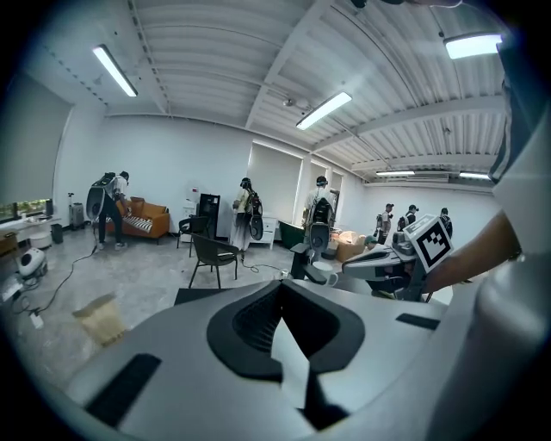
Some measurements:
I need to know which is nearer the camera, point x=157, y=230 or point x=279, y=199.
Answer:
point x=157, y=230
What's the spatial distance between point x=268, y=164 and point x=157, y=230 in centimeters? Digits only.
Answer:
287
How far would I have to move to get from point x=275, y=112 to point x=222, y=169 in a straight line in centimeters? Digits only.
Answer:
165
